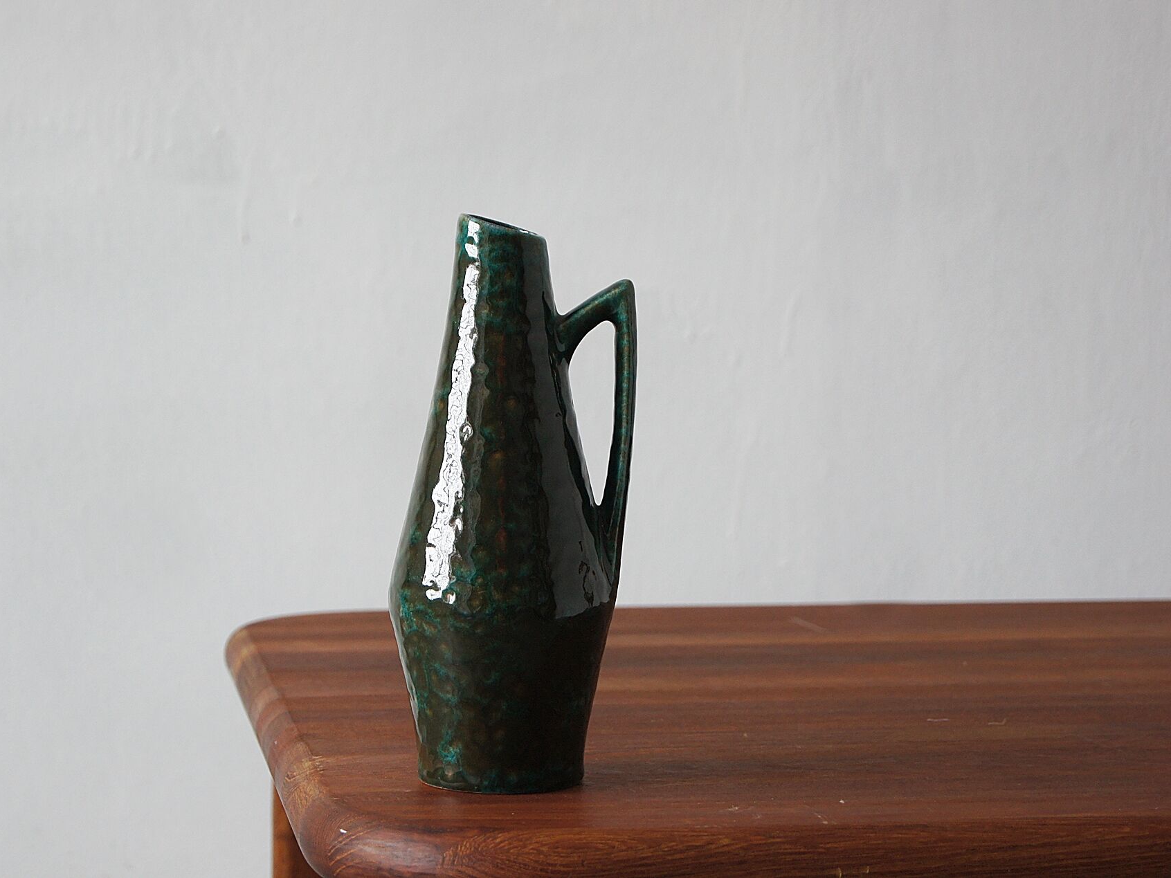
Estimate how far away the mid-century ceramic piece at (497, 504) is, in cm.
122.4
